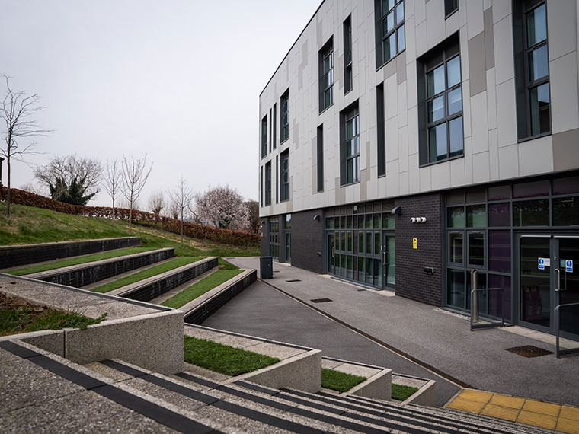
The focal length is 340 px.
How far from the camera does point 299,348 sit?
507 cm

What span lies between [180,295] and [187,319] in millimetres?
2522

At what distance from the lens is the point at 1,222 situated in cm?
1470

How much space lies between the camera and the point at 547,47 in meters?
7.75

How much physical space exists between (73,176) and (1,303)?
2287 inches

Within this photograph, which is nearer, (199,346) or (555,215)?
(199,346)

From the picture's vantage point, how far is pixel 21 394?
219cm

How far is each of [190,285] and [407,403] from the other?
31.7 feet

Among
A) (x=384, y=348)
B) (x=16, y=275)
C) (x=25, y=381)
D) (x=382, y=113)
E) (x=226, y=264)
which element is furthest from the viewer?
(x=226, y=264)

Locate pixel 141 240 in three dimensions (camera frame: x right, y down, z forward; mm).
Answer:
(-11297, 1772, 26062)

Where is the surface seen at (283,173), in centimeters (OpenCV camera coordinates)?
(-51, -341, 2708)

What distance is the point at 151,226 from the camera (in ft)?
123

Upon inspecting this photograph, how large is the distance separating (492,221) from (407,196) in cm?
353

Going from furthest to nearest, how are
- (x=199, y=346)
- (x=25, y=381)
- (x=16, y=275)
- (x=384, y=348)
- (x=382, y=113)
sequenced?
(x=382, y=113), (x=16, y=275), (x=384, y=348), (x=199, y=346), (x=25, y=381)

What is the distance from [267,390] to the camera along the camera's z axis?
368 centimetres

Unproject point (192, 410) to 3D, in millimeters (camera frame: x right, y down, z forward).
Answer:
(-660, 1312, 2322)

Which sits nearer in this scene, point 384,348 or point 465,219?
point 384,348

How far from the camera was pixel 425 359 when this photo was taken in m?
6.57

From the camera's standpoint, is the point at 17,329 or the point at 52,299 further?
the point at 52,299

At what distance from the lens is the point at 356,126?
16.5m

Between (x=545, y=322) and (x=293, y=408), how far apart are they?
26.6ft

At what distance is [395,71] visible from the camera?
12.9m

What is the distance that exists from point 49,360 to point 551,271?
936 centimetres
